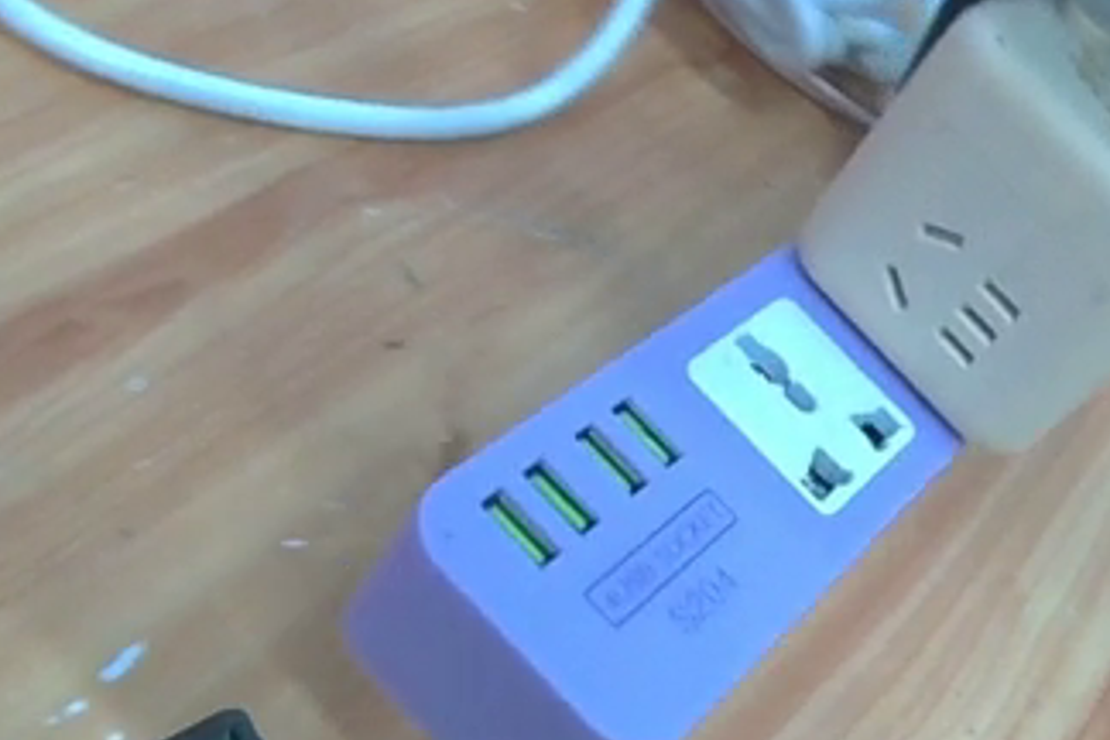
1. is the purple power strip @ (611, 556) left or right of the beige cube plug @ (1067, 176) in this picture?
left
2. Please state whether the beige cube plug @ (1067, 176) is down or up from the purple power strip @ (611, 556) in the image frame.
up
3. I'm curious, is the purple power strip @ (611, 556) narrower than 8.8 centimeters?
yes
